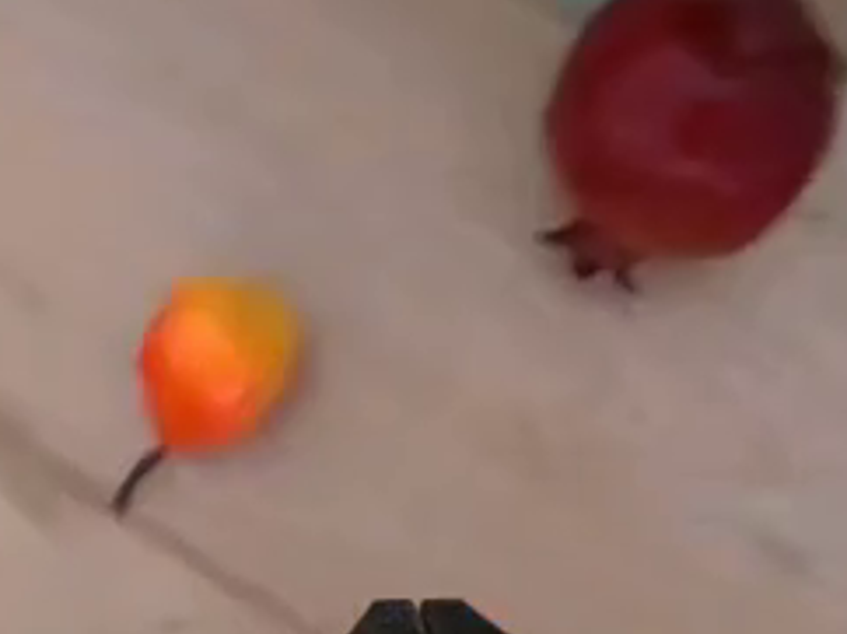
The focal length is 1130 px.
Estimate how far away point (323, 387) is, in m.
0.225
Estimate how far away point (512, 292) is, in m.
0.220
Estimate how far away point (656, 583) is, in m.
0.213
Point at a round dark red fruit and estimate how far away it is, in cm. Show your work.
Location: (698, 89)
Edges: (547, 120), (834, 120)
Size in the image = 834 - 547 = 287 px
Physical size ≈ 4.4 cm
Distance = focal length × physical size / size in the image = 1130 × 4.4 / 287 = 17.3 cm
